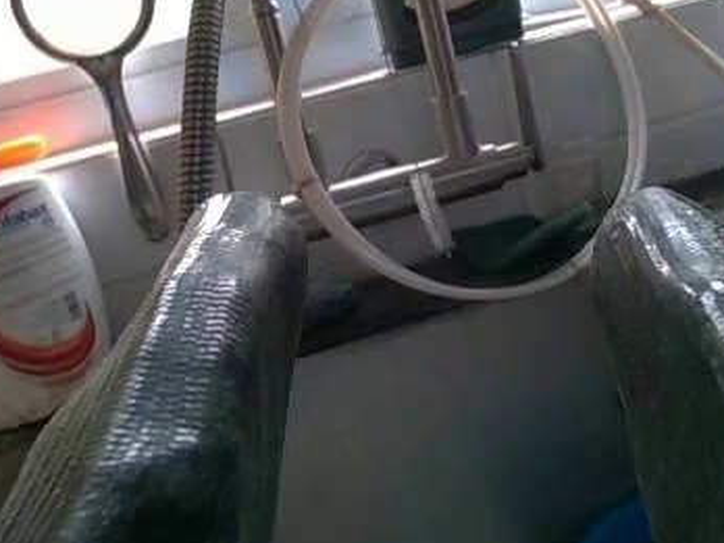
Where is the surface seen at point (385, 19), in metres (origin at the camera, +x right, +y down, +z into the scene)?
(0.016, -0.164, 0.525)

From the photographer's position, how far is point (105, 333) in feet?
1.665

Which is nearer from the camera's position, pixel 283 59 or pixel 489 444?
pixel 283 59

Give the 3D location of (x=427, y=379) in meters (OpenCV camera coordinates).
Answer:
(0.041, 0.066, 0.516)

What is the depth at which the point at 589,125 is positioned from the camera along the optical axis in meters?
0.550

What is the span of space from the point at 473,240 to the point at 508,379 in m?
0.091

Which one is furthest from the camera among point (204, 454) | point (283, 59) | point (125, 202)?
point (125, 202)

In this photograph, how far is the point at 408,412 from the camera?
1.703 ft

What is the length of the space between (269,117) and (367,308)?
13.0 centimetres

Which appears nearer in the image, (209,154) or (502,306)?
(209,154)

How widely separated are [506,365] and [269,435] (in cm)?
45.8

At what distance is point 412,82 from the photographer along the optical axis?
525 millimetres

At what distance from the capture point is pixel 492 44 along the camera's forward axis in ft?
1.759

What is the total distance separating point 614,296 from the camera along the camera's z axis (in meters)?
0.096

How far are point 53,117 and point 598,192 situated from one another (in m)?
0.378

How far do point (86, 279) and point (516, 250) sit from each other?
25.6 centimetres

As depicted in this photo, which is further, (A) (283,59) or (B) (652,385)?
(A) (283,59)

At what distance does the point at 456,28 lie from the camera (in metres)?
0.533

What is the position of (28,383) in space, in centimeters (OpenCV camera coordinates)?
(-18.6, 6.2, 47.3)

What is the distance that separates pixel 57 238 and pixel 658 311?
45.1cm

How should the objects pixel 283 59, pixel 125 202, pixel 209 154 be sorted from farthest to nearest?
pixel 125 202
pixel 283 59
pixel 209 154

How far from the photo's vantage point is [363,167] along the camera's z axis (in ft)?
1.727

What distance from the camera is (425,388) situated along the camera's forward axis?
0.517 meters
